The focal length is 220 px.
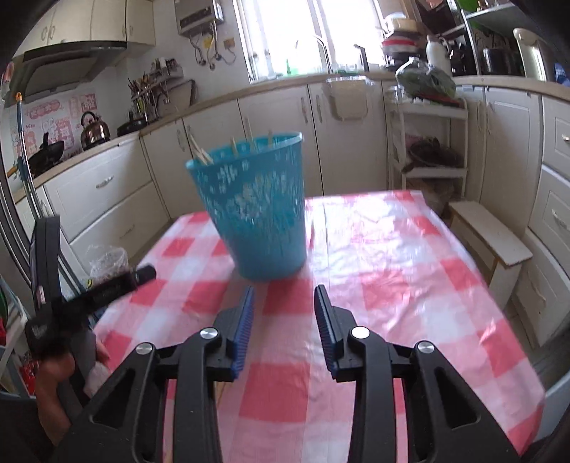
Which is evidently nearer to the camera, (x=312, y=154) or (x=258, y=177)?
(x=258, y=177)

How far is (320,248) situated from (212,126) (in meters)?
1.09

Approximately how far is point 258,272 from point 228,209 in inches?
3.60

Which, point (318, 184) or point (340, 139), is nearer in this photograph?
point (340, 139)

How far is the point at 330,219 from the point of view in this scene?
1.198 ft

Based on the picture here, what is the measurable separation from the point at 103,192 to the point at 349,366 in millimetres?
1361

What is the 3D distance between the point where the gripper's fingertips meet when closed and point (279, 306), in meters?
0.11

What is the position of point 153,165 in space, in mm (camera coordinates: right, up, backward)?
(-904, 495, -1243)

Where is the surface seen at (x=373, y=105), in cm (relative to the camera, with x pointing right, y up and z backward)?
(42.9, 64.6, -86.3)

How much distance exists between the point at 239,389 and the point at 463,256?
306mm

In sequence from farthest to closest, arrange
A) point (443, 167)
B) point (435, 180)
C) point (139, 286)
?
point (435, 180) > point (443, 167) > point (139, 286)

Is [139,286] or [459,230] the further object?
[459,230]

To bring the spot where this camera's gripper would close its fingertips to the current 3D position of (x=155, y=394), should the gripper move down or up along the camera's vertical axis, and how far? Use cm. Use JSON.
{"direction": "down", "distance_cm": 1.7}

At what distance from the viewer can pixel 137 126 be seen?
116.1 centimetres

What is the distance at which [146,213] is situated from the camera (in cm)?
123.8

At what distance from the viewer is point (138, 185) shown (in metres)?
1.16

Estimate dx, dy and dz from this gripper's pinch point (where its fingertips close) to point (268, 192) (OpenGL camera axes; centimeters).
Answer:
(-1.7, 7.9, -7.5)

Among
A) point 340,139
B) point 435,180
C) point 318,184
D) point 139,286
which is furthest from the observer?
point 318,184

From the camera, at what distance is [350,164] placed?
3.498ft

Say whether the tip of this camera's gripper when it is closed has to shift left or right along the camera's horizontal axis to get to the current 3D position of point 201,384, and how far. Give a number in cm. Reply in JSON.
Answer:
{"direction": "left", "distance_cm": 2.6}

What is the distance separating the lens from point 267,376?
0.16m

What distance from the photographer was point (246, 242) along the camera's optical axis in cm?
23.3

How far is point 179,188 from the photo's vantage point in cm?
132.0

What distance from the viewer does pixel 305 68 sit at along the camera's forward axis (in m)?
1.25

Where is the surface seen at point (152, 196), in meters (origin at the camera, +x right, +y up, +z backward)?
(-0.916, 0.285, -1.292)

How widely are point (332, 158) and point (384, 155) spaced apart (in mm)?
281

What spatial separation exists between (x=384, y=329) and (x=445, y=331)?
2.50 inches
